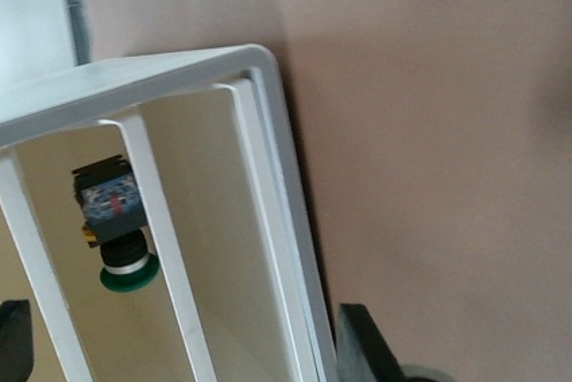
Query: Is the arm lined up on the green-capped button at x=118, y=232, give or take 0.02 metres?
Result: no
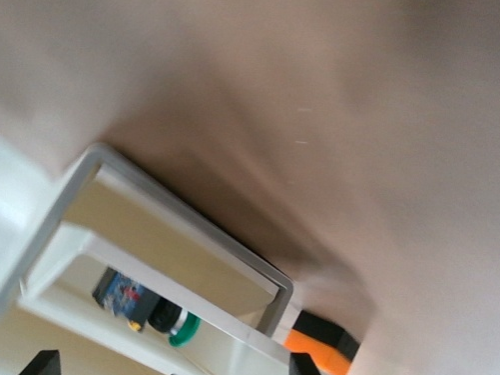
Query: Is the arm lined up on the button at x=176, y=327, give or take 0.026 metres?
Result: no
